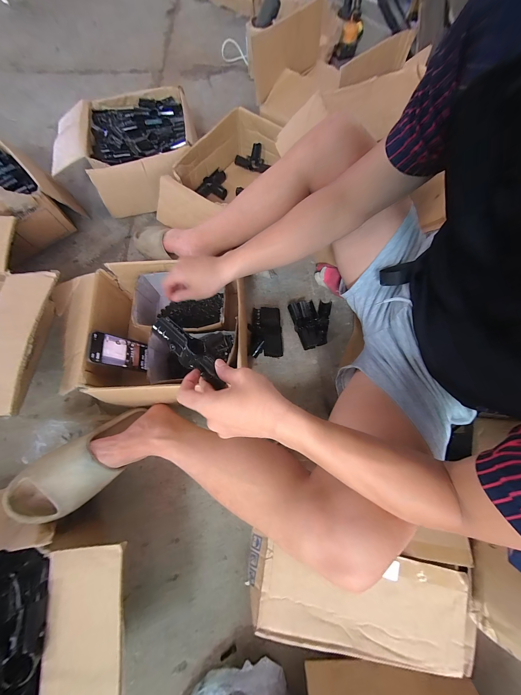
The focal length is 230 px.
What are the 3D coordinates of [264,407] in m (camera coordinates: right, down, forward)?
(0.005, 0.066, 0.259)

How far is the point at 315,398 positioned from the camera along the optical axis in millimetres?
583

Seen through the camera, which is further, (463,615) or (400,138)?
(463,615)

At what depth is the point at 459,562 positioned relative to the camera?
0.364 m

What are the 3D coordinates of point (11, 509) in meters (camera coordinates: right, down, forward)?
(-0.395, 0.258, 0.371)

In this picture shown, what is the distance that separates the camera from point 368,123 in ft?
1.903

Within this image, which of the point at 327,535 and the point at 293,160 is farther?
the point at 293,160

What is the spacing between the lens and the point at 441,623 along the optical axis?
0.353m

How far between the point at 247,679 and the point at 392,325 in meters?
0.664

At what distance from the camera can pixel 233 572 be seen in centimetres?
46.4

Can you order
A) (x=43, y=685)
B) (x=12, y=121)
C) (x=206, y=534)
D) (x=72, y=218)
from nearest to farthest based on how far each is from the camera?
(x=43, y=685) < (x=206, y=534) < (x=72, y=218) < (x=12, y=121)

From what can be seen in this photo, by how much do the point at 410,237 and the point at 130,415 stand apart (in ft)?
2.265

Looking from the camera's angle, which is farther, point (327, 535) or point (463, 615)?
point (463, 615)

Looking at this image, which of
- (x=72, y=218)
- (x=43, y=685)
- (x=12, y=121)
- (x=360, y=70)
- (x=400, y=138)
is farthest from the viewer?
(x=12, y=121)

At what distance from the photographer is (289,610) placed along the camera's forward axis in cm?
35.0

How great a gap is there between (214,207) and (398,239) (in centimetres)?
44.8

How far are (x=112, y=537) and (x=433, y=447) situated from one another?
2.031 feet

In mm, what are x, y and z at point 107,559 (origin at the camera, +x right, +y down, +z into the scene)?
(-223, 310, 341)

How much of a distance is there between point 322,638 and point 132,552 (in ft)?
1.211

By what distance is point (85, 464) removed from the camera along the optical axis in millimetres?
406

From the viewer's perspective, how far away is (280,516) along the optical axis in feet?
1.029

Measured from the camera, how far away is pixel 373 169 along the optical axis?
0.315 m

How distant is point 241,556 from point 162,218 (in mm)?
880
